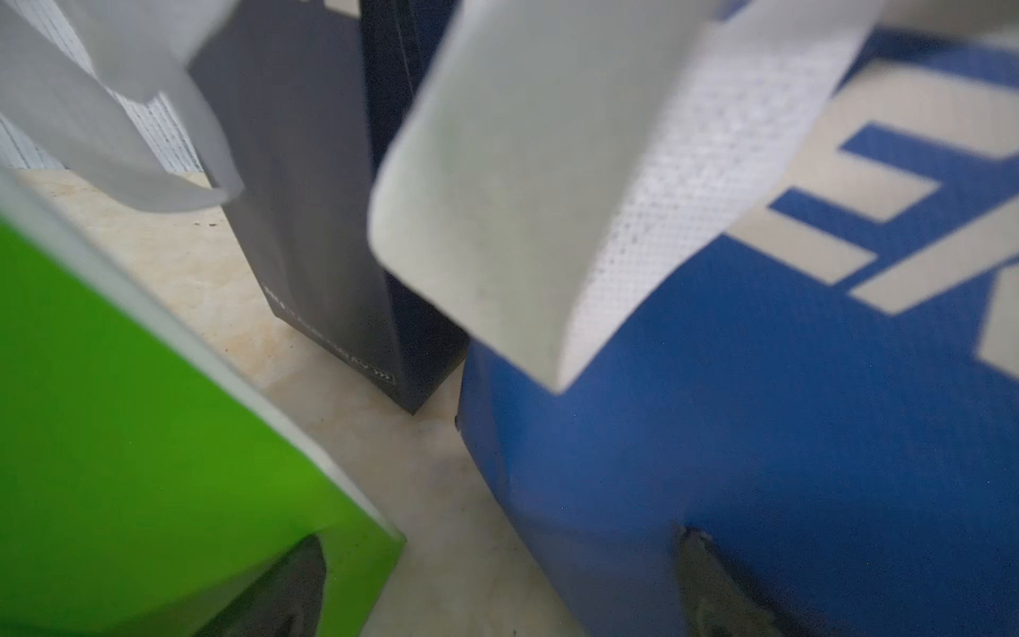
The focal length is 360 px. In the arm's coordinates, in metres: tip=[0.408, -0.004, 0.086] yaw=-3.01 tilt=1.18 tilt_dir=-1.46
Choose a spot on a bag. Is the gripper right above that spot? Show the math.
Bag: at (305, 76)
Spot straight below the gripper: (494, 593)
Gap right in the picture ≈ -0.062 m
Gap up in the picture ≈ 0.095 m
Picture right, in the arm's axes = (cos(yaw), sin(yaw)) = (cos(-3.01), sin(-3.01)) = (-0.991, -0.131)
Picture up, in the arm's axes = (-sin(yaw), cos(yaw)) = (0.131, -0.991)
Move = gap right * picture right + gap up * picture up = -0.062 * (-0.991, -0.131) + 0.095 * (0.131, -0.991) = (0.074, -0.086) m
Goal = tip + move = (0.408, -0.004) + (0.074, -0.086) = (0.482, -0.090) m
Length of the move = sqrt(0.074^2 + (-0.086)^2) = 0.113 m
Lined up (within 0.02 m)? 0.113 >= 0.02, so no
